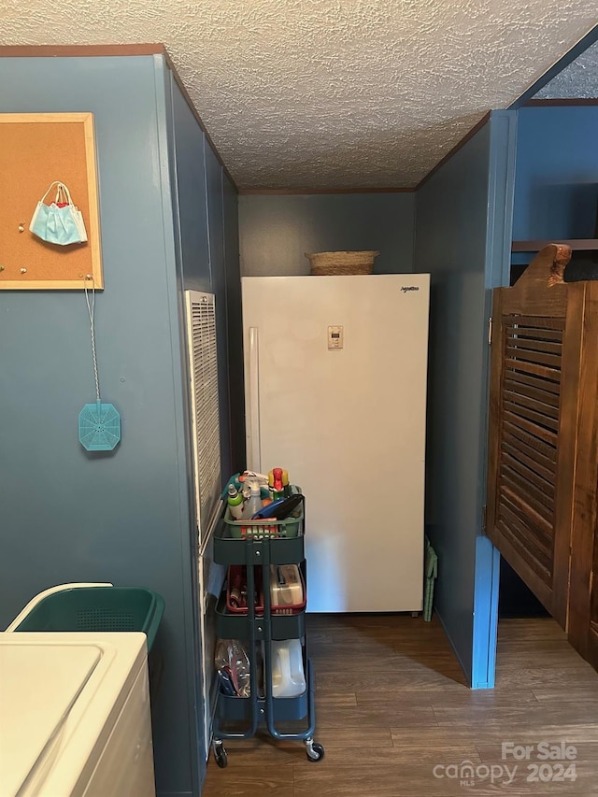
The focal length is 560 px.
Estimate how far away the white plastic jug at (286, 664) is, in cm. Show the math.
Endpoints: (287, 640), (290, 697)
Physical size ≈ 20.4 cm
Size in pixels = √((290 − 287)² + (697 − 640)²) = 57 px
Depth = focal length × physical size / size in pixels = 560 × 20.4 / 57 = 200.4 cm
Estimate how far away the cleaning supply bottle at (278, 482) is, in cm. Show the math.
Endpoints: (277, 467), (280, 499)
Physical size ≈ 11.5 cm
Size in pixels = √((280 − 277)² + (499 − 467)²) = 32 px
Depth = focal length × physical size / size in pixels = 560 × 11.5 / 32 = 201.2 cm
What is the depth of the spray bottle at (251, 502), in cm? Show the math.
Endpoints: (256, 480), (247, 519)
Physical size ≈ 13.6 cm
Size in pixels = √((256 − 247)² + (519 − 480)²) = 40 px
Depth = focal length × physical size / size in pixels = 560 × 13.6 / 40 = 190.4 cm
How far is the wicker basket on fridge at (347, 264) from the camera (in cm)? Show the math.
Endpoints: (306, 257), (378, 255)
Physical size ≈ 32.7 cm
Size in pixels = √((378 − 306)² + (257 − 255)²) = 72 px
Depth = focal length × physical size / size in pixels = 560 × 32.7 / 72 = 254.3 cm
